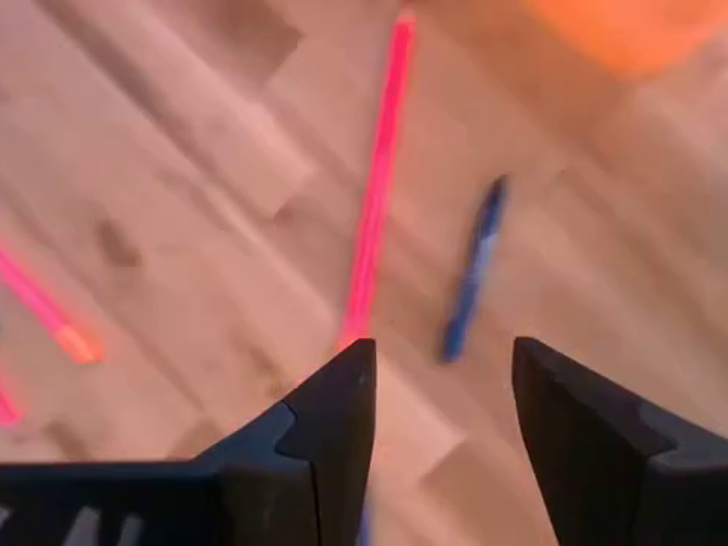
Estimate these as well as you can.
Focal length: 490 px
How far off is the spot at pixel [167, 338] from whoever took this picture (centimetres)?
Around 27.3 cm.
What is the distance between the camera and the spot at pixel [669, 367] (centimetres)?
Around 20.9 cm.
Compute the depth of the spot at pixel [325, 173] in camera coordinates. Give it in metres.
Around 0.248 m.
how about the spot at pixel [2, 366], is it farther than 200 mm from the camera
Yes.
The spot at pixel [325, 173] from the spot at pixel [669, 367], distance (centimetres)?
Around 18.5 cm.
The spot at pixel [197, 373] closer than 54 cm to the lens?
Yes.
